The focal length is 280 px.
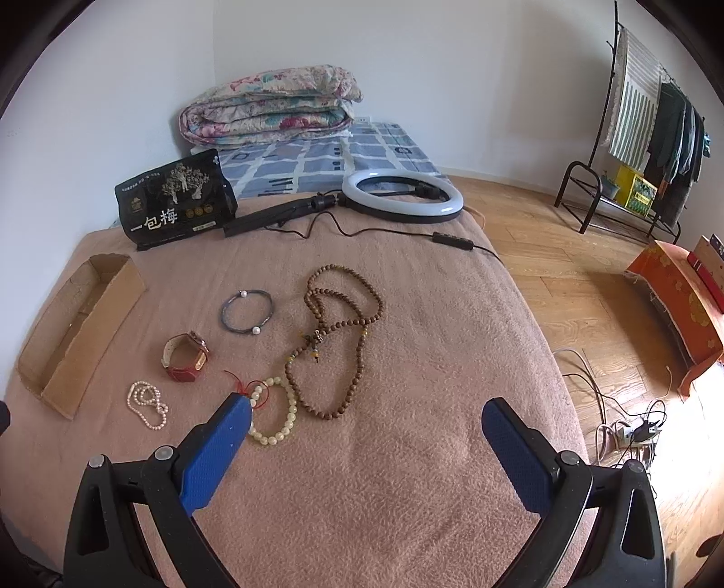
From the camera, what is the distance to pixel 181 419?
222mm

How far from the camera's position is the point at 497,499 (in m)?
0.185

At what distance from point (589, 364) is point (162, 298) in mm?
1072

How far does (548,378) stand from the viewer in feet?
0.894

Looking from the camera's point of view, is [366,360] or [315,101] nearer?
[366,360]

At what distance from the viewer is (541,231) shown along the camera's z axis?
1.175 meters

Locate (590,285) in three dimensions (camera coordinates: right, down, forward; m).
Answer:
(0.984, -0.123, 0.914)

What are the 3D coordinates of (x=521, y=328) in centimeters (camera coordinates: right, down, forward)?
(20.3, 1.9, 32.0)

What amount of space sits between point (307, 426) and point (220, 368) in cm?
11.6

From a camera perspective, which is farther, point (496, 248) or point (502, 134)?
point (502, 134)

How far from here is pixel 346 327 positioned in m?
0.310

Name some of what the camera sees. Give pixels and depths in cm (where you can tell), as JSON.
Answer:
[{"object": "white pearl necklace", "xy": [147, 404]}, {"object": "long brown bead necklace", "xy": [337, 344]}, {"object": "open cardboard box", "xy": [75, 335]}, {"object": "clothes rack", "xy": [642, 149]}, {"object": "orange box", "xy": [678, 299]}, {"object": "black snack bag", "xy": [174, 201], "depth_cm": 38.8}]

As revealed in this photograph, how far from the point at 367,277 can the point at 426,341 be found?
12.4cm

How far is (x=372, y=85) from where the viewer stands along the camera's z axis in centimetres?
112.2

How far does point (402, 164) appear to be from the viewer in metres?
0.748

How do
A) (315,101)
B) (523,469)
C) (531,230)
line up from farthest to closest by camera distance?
(531,230) > (315,101) > (523,469)

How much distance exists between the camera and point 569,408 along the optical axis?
24.9cm

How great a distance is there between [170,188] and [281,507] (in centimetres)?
50.8
